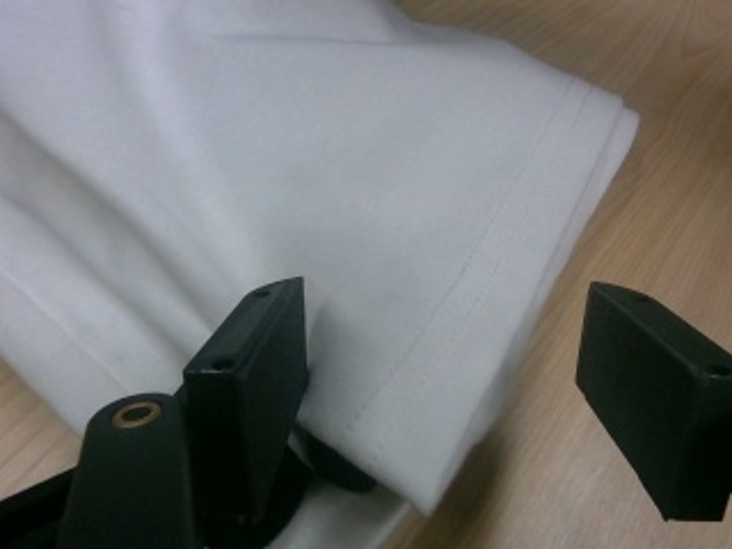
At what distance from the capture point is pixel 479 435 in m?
0.107

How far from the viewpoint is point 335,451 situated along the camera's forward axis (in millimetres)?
95

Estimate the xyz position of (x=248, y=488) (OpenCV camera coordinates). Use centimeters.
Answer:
(-1.6, 2.9, 6.8)

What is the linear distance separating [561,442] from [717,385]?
0.061 metres

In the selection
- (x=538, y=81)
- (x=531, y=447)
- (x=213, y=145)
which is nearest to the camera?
(x=531, y=447)

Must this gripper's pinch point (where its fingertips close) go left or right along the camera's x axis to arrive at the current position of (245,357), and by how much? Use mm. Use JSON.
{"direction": "left", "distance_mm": 33}

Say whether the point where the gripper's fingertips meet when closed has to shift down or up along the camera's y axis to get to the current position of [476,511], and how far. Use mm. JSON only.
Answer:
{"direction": "down", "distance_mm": 45}

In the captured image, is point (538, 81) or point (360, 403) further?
point (538, 81)

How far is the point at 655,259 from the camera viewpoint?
153mm

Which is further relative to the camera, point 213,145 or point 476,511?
point 213,145

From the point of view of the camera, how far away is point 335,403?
9.8cm

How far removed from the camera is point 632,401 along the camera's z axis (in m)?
0.078

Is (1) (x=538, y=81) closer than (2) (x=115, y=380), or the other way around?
(2) (x=115, y=380)

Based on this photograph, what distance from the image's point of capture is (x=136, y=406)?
67mm

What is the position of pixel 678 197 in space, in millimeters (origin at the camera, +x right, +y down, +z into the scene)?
(112, -28, 171)

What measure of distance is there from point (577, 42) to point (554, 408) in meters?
0.184

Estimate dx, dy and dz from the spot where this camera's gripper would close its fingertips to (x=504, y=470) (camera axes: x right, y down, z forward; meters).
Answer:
(0.016, 0.038, 0.000)

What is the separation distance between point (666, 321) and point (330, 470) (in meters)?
0.065

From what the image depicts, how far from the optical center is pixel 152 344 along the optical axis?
0.351 feet

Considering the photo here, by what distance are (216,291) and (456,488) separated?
68 mm

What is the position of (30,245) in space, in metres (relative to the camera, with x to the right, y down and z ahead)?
(-0.079, -0.007, 0.121)

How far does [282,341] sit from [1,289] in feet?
0.227

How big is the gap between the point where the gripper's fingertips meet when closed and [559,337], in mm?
40

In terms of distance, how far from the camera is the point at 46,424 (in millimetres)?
113

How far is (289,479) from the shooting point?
0.095 meters

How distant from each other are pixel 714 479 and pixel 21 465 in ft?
0.420

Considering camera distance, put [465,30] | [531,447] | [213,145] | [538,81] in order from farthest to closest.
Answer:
[465,30]
[538,81]
[213,145]
[531,447]
